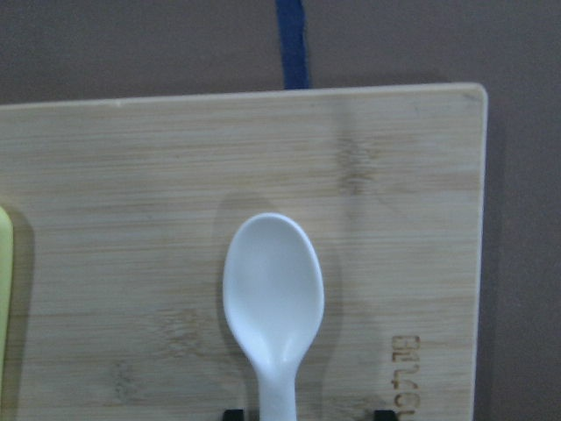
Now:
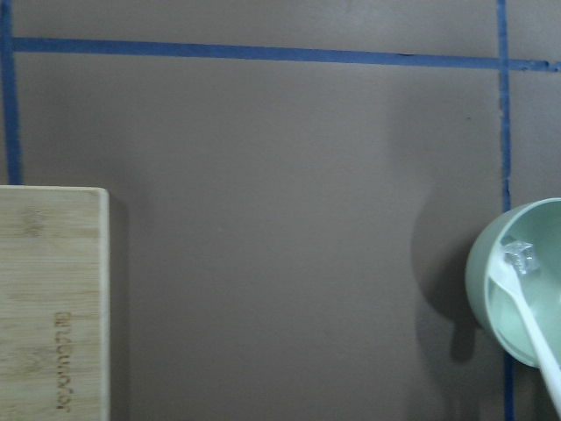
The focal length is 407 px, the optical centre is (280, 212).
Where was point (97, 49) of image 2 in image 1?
out of view
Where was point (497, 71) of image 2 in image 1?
out of view
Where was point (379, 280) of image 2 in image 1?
out of view
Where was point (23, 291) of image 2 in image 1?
[338, 298]
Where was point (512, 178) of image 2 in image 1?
out of view
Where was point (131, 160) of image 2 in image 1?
[521, 21]
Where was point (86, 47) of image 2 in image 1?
out of view
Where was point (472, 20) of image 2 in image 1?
out of view
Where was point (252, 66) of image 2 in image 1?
out of view
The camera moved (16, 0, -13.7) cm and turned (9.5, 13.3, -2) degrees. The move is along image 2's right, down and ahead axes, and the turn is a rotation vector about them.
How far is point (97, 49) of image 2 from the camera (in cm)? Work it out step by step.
Match in image 1: out of view, so can't triangulate
Depth ≈ 29.5 cm
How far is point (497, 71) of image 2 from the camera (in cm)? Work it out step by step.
Match in image 1: out of view, so can't triangulate
Depth ≈ 36.3 cm
